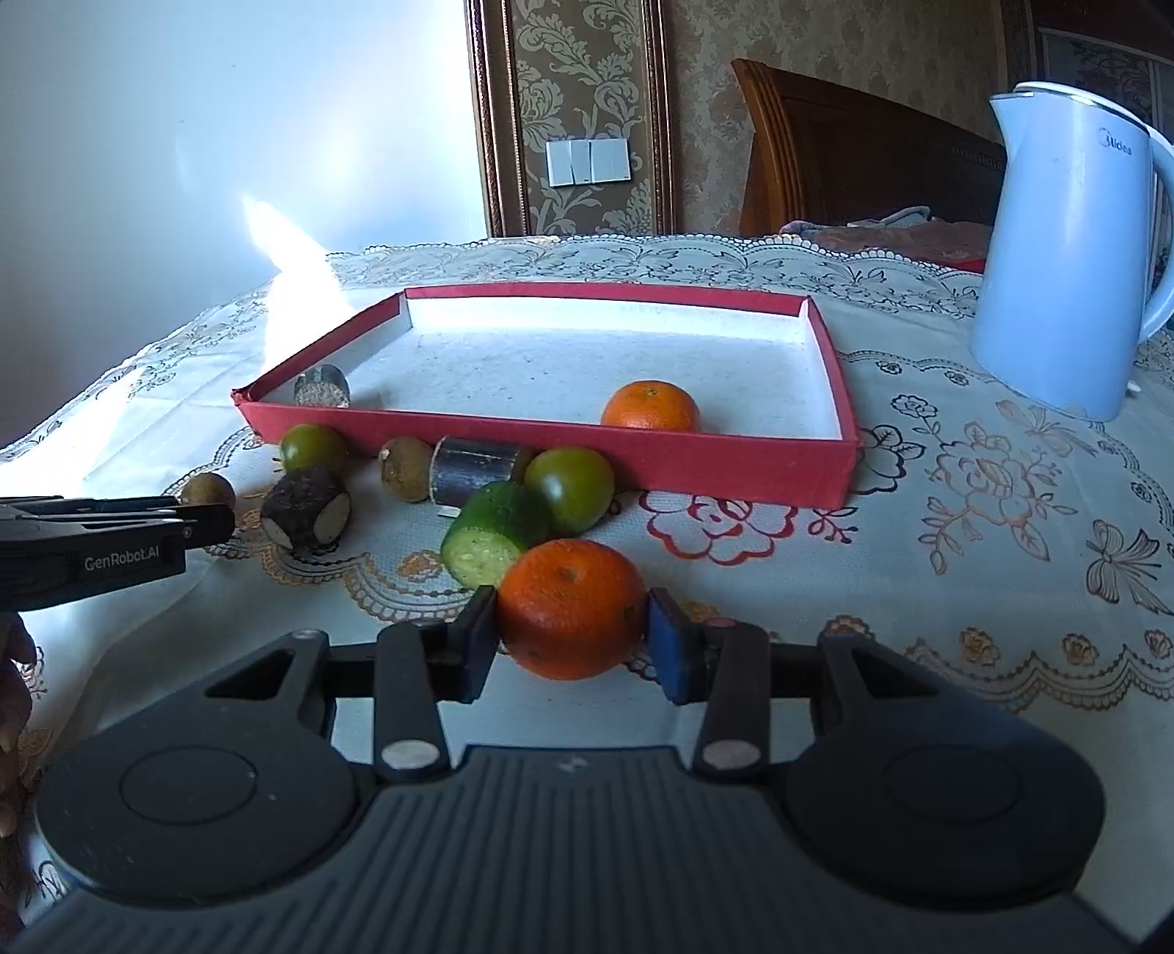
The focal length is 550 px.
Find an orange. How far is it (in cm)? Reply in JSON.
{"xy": [572, 597], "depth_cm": 12.6}
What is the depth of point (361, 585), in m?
0.195
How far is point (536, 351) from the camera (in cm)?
35.7
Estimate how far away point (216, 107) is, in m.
0.642
